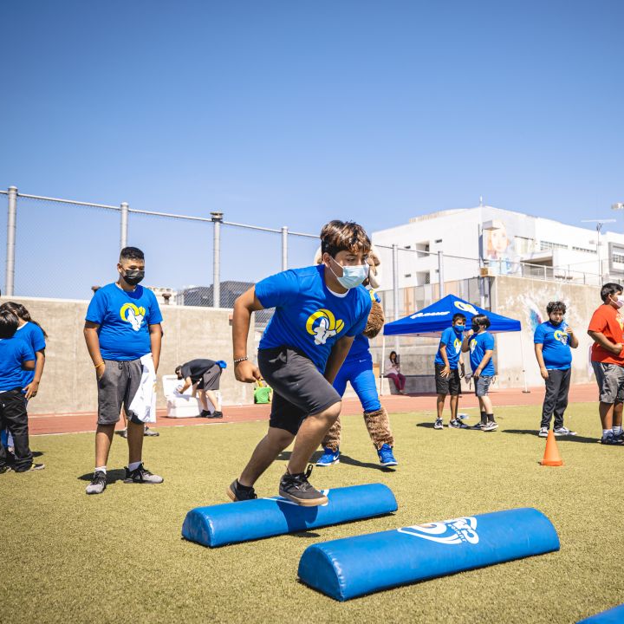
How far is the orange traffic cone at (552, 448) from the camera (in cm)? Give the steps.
Edges: (550, 430), (561, 466)
Actual span ≈ 38.6 cm
Apparent span = √((561 - 550)² + (466 - 430)²) = 38 px
Focal length ≈ 670 px
Distance from the camera = focal length × actual span / apparent span = 670 × 38.6 / 38 = 680.6 cm
